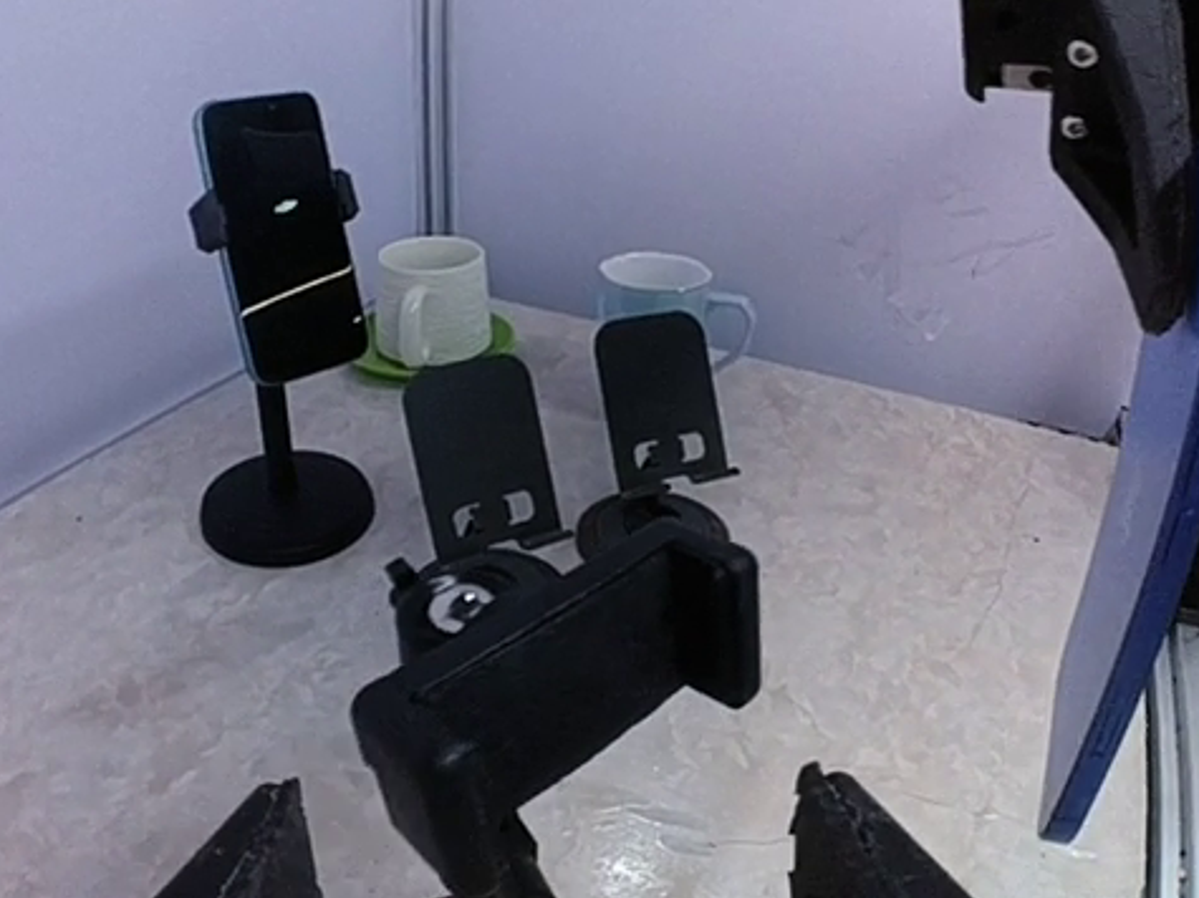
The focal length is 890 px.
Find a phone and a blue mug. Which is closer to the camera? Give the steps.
Phone: at (263, 147), depth: about 42.1 cm
Blue mug: at (644, 281), depth: about 65.3 cm
Depths: 42.1 < 65.3
Answer: phone
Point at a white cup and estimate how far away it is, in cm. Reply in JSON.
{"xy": [430, 278], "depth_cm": 69.7}
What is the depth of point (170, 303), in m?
0.677
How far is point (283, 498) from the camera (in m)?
0.544
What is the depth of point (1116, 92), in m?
0.132
